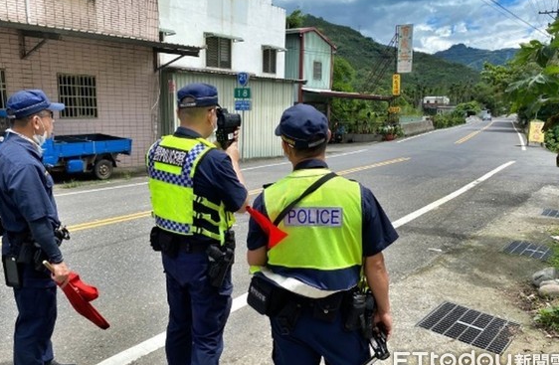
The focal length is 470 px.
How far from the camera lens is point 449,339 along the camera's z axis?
3.93 m

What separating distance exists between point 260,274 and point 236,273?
3.28 metres

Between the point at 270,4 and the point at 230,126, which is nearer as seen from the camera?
the point at 230,126

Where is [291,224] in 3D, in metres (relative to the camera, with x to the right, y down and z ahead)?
(0.06, 0.19, 2.15)

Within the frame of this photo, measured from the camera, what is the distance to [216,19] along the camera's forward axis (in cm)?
1853

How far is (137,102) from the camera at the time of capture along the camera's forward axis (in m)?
15.4

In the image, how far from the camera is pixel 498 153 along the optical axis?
2122 cm

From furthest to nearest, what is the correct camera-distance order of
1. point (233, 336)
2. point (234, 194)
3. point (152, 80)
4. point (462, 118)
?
point (462, 118) → point (152, 80) → point (233, 336) → point (234, 194)

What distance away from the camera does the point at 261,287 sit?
224 cm

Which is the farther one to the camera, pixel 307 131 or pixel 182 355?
pixel 182 355

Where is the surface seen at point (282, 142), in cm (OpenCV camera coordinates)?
(2, -20, 229)

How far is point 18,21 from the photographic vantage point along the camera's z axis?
11.9 m

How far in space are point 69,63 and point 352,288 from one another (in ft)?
44.5

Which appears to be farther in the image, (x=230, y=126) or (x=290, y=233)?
(x=230, y=126)

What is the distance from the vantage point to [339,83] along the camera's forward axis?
3437cm

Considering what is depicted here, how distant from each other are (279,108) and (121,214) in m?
13.9

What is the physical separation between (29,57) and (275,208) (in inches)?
504

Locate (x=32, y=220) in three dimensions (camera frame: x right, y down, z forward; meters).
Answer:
(-1.44, 0.22, 2.70)

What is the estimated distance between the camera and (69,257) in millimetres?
5804

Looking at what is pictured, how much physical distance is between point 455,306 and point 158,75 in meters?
13.7

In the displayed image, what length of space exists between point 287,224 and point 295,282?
27 centimetres

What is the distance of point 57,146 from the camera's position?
1153 centimetres

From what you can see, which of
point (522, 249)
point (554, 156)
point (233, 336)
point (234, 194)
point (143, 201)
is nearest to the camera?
point (234, 194)
